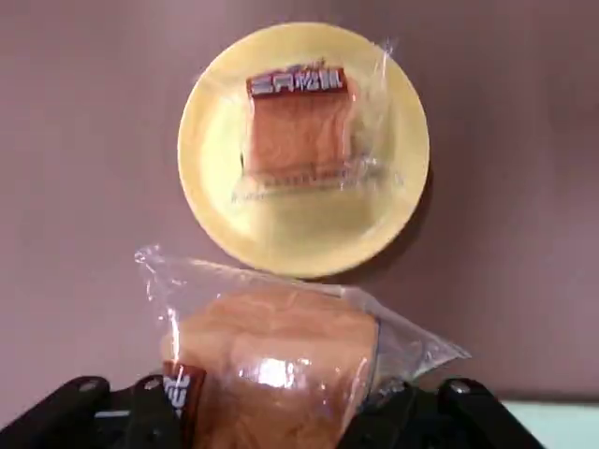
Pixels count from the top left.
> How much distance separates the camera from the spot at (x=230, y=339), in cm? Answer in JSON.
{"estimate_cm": 13.2}
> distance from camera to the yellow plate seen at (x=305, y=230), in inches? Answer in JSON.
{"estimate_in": 11.2}
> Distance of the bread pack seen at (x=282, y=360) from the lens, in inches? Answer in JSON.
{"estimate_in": 4.9}
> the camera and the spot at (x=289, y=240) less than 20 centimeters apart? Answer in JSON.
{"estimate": false}
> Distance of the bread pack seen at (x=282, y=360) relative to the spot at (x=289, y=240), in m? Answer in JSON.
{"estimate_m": 0.163}
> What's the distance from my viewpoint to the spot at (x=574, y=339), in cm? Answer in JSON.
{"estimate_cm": 28.8}
